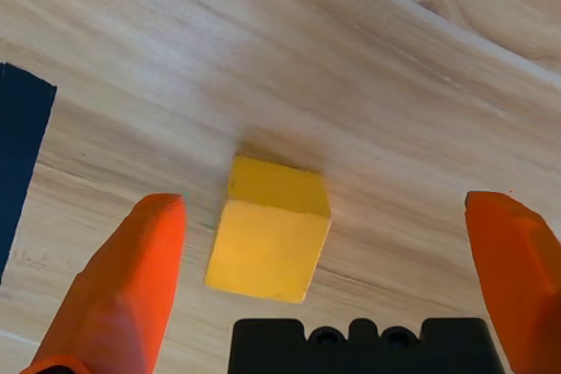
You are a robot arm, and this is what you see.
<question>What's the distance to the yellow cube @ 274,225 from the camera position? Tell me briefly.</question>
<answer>The distance from the camera to the yellow cube @ 274,225 is 176 mm.</answer>
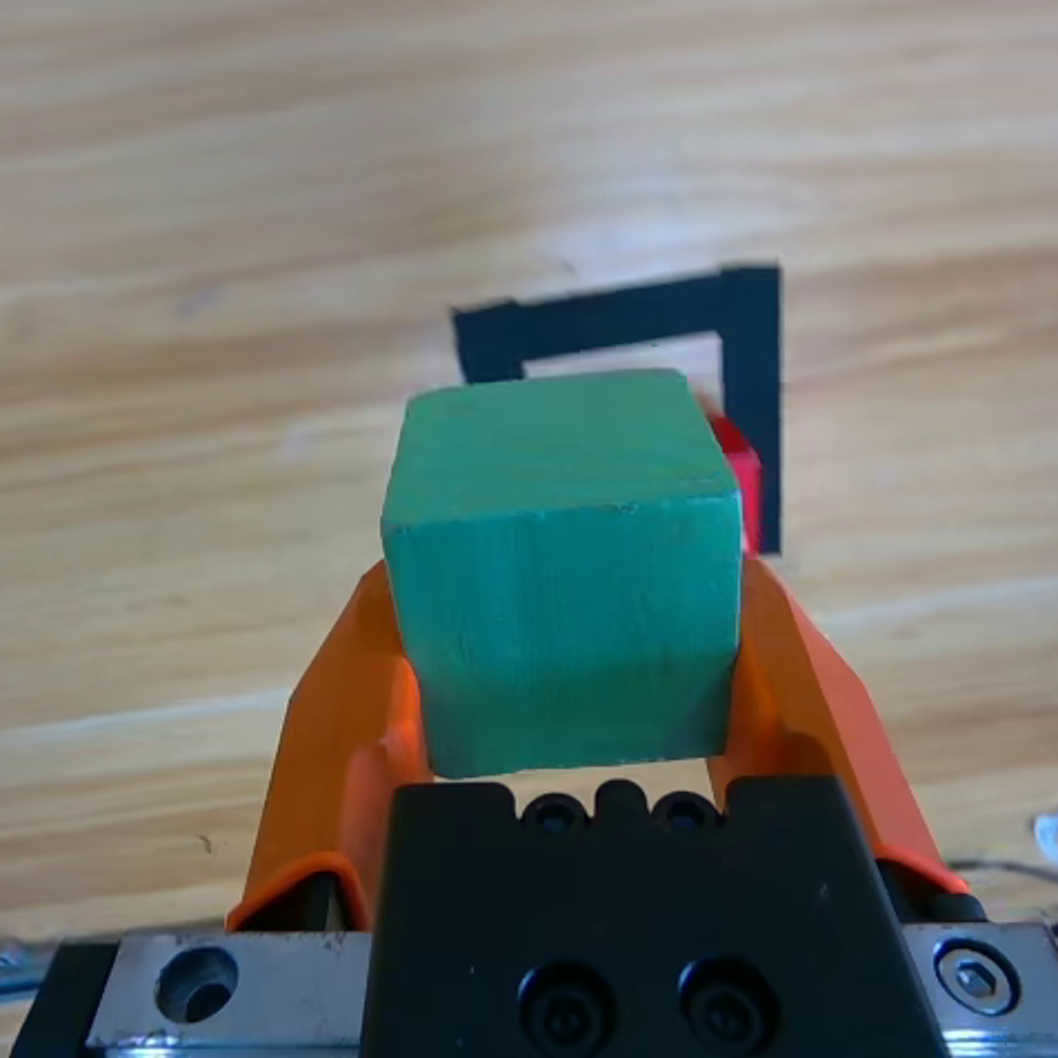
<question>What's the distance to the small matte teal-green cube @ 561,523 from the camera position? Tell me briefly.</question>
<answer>The distance from the camera to the small matte teal-green cube @ 561,523 is 103 mm.</answer>
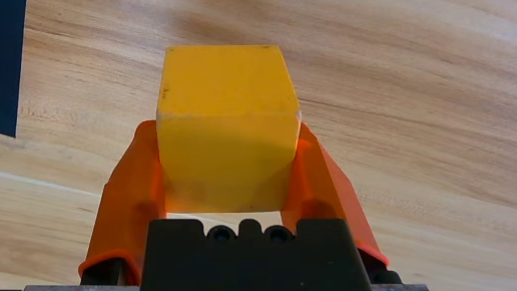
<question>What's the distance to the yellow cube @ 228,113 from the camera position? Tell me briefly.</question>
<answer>The distance from the camera to the yellow cube @ 228,113 is 108 mm.</answer>
